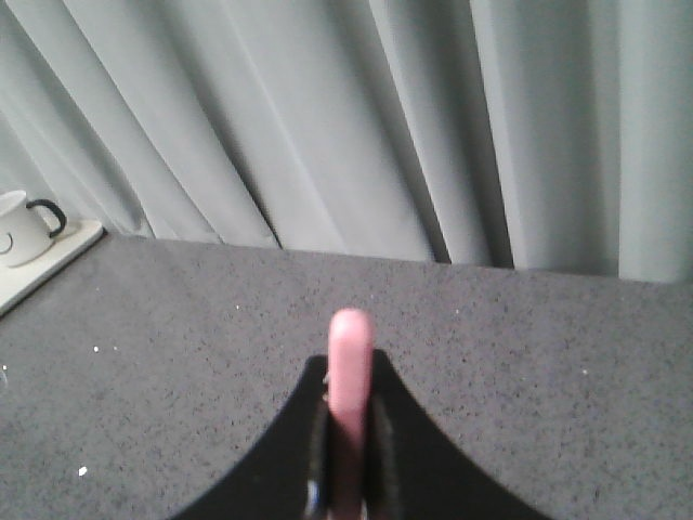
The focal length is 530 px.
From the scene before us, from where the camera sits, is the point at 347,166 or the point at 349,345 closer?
the point at 349,345

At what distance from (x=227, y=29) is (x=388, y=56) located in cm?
15.4

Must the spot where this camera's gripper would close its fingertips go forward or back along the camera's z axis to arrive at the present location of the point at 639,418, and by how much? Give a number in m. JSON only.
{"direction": "forward", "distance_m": 0.220}

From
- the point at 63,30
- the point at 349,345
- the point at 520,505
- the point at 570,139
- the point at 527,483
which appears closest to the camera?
the point at 520,505

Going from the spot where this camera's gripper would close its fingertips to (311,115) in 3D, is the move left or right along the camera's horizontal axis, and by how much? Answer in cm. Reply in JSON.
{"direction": "left", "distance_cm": 3.1}

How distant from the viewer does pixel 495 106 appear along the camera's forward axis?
40.2cm

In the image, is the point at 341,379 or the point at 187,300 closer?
the point at 341,379

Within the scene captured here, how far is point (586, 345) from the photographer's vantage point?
393mm

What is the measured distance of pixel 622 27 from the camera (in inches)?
13.06

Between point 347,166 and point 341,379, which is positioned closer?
point 341,379

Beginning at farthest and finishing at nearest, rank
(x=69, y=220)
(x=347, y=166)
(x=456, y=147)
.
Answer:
(x=69, y=220) > (x=347, y=166) > (x=456, y=147)

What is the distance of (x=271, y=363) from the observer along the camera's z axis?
0.48 metres

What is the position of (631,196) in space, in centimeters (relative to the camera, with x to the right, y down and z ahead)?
(21.0, -3.7, 39.2)

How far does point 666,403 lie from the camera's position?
1.113 feet

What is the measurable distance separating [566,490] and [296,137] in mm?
350

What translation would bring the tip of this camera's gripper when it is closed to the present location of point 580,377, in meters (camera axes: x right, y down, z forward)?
(0.162, 0.058, 0.256)

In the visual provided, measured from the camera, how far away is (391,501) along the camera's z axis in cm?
6.4

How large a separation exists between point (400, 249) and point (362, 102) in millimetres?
156

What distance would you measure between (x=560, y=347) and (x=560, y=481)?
0.350ft

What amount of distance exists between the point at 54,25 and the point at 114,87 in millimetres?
79

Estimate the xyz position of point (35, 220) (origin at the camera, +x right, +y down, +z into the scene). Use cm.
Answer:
(-47.0, -4.1, 82.1)

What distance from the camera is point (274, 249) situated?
637mm

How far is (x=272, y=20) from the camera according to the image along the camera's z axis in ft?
1.40

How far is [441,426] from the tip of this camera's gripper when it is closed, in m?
0.28

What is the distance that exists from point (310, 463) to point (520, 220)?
1.379ft

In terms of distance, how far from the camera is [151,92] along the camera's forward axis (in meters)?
0.54

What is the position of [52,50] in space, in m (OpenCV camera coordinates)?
(-0.310, -0.210, 0.574)
